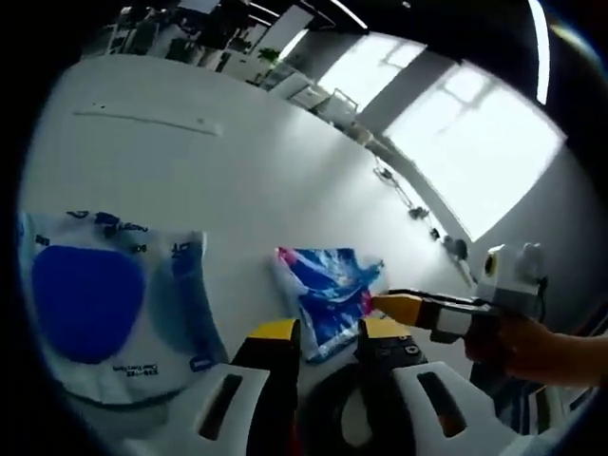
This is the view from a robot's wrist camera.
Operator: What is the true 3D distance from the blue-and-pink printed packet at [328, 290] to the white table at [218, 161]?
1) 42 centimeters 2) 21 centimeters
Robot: 2
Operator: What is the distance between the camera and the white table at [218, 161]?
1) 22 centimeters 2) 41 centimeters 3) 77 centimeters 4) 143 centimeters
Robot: 1
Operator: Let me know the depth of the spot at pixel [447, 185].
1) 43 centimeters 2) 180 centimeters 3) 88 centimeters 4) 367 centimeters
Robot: 2
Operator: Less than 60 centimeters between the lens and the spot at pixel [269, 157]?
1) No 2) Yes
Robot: 2
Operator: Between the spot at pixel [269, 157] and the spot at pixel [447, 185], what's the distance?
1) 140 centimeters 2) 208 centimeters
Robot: 2
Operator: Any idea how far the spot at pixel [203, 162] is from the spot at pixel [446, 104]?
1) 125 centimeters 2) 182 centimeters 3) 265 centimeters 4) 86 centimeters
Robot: 3
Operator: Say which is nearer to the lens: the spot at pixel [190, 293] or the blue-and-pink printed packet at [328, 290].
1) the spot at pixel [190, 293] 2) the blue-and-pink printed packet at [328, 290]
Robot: 1
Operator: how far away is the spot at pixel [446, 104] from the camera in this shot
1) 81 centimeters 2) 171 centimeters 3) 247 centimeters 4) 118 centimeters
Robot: 2
